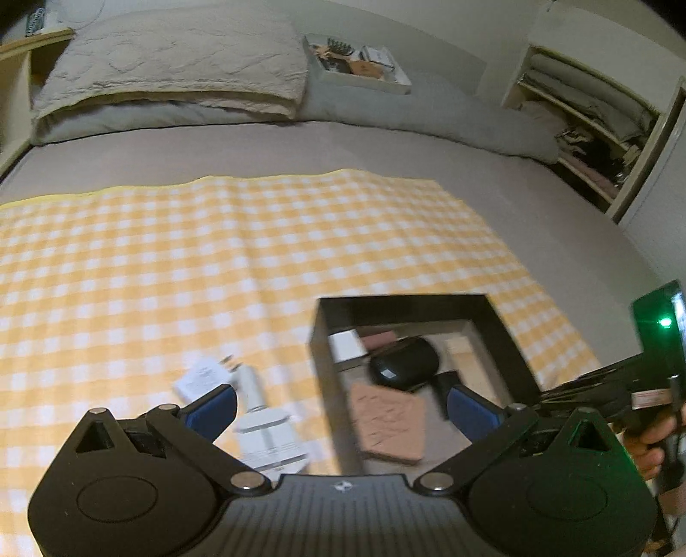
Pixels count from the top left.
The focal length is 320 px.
In the real scene, point (574, 160) and point (370, 417) are separated by 1.554 m, point to point.
The distance from the camera to point (361, 448) is 0.208 m.
The depth of point (185, 362) is 0.270 m.
From the viewpoint of this photo, point (329, 267) is 0.402 m away.
Of point (286, 180) and point (574, 160), the more distant from the viewpoint is point (574, 160).
Looking through the camera, point (370, 417) is about 0.256 m away.
The scene depth at point (75, 280) is 0.276 m.
